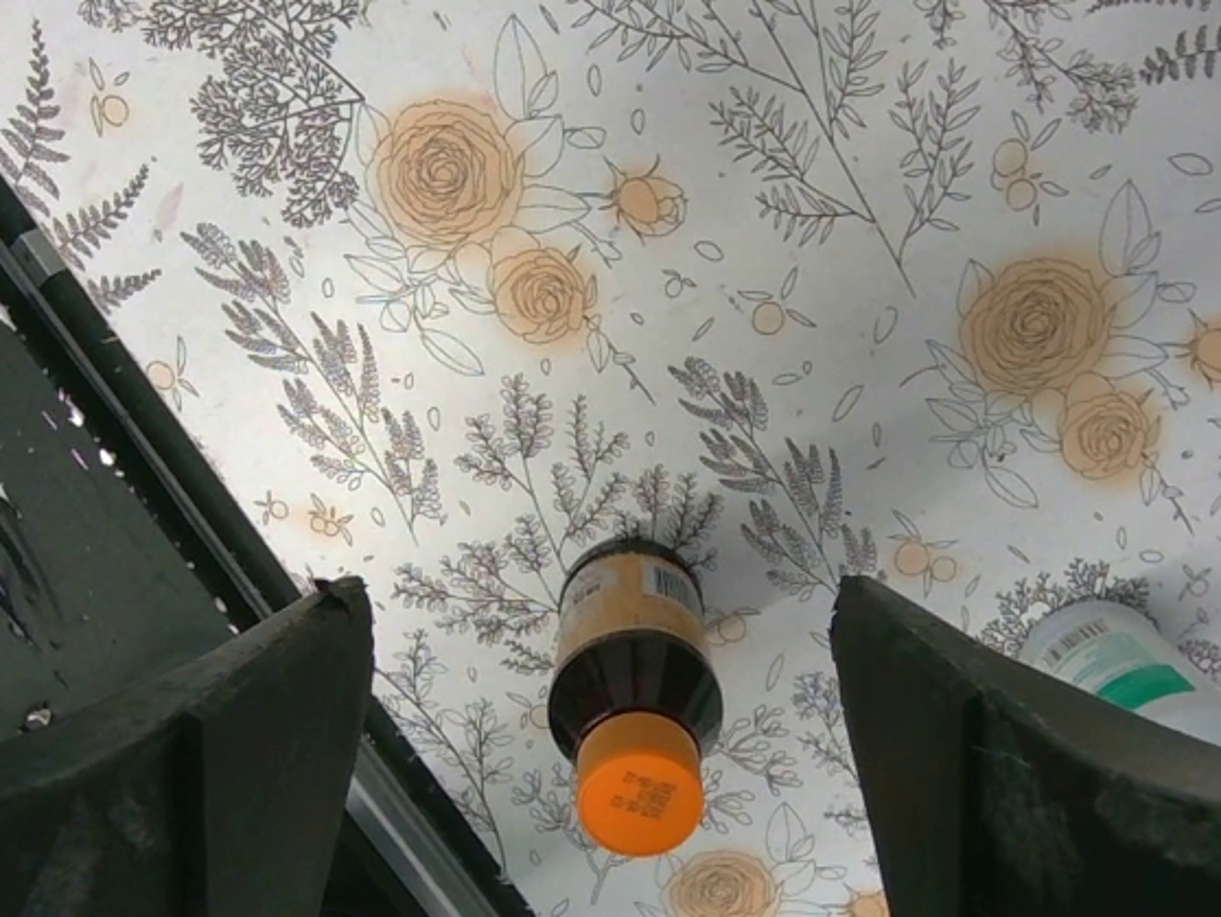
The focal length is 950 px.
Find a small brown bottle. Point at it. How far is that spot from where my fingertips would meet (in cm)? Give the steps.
Where the fingertips would meet: pixel (601, 595), depth ~ 14.9 cm
Small brown bottle: pixel (633, 703), depth ~ 22.0 cm
Ahead = object depth - fingertip depth = 22.0 - 14.9 = 7.1 cm
Right of the fingertips ~ 0.7 cm
Down from the fingertips ~ 3.4 cm
Distance = sqrt(ahead**2 + right**2 + down**2) = sqrt(7.1**2 + 0.7**2 + 3.4**2) = 7.9 cm
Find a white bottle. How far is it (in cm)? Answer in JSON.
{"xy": [1097, 644], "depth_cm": 27.7}
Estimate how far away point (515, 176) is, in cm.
25.8
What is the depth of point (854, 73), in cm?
24.9
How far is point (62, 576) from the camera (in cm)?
29.7
